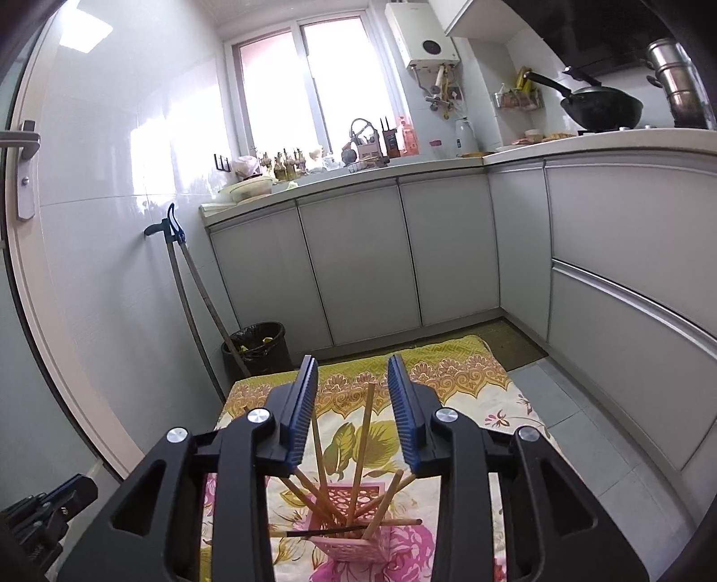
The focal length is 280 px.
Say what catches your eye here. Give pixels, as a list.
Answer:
- pink basket [354,544]

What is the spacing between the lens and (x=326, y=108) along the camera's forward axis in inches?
58.70

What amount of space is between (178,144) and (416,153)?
129.5 centimetres

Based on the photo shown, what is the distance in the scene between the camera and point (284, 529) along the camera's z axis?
272 millimetres

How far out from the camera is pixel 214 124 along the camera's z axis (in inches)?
46.84

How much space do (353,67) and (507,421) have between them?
203.5cm

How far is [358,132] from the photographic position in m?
1.438

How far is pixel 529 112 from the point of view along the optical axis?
1067 mm

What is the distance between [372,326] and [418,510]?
0.943 meters

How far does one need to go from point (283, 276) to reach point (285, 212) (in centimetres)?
26.2

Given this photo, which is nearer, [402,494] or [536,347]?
[402,494]

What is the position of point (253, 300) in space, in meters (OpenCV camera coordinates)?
(-0.429, 0.017, 1.140)

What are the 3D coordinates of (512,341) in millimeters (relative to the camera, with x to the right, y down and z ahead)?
(697, 198, 1060)

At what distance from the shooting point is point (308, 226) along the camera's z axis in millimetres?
1052

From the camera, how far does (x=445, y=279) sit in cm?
114.9

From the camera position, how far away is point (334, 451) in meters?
0.406

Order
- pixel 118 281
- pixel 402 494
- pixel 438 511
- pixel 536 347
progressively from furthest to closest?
1. pixel 536 347
2. pixel 118 281
3. pixel 402 494
4. pixel 438 511
